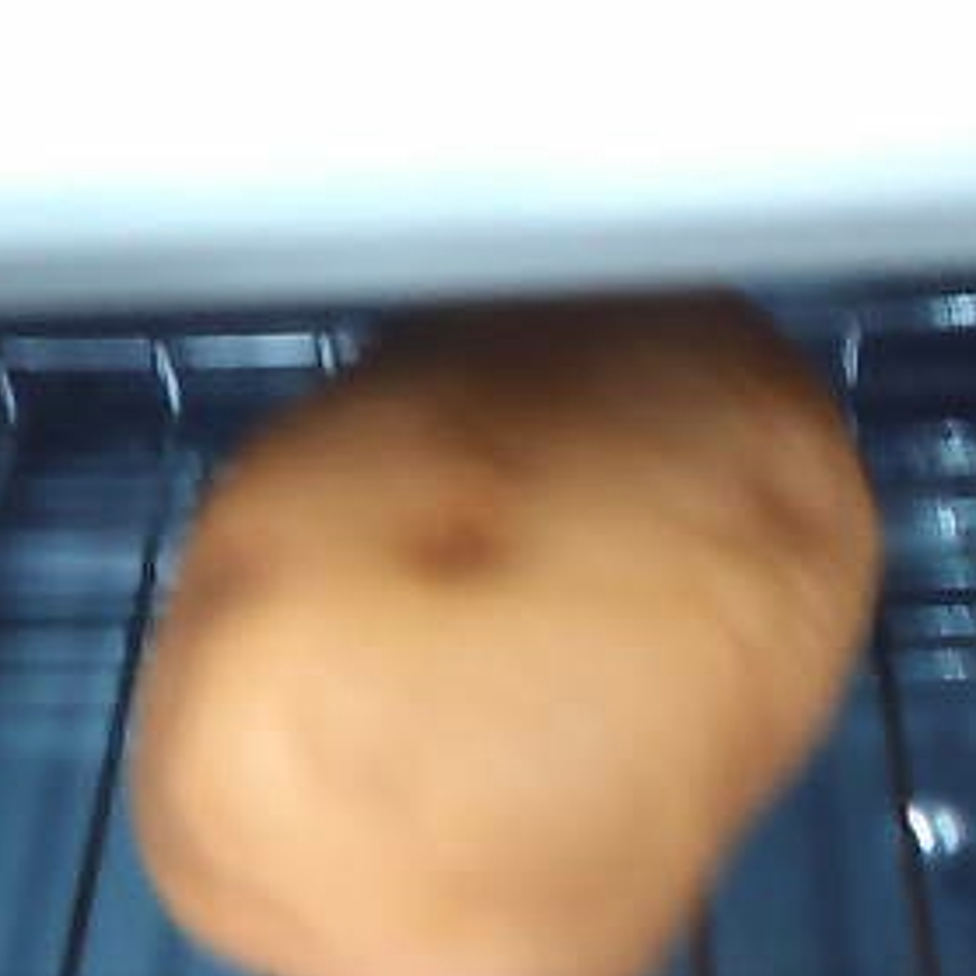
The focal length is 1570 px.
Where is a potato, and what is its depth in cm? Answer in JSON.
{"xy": [519, 617], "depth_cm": 12.8}
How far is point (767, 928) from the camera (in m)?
0.228
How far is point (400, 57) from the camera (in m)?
0.082
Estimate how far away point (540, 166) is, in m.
0.085
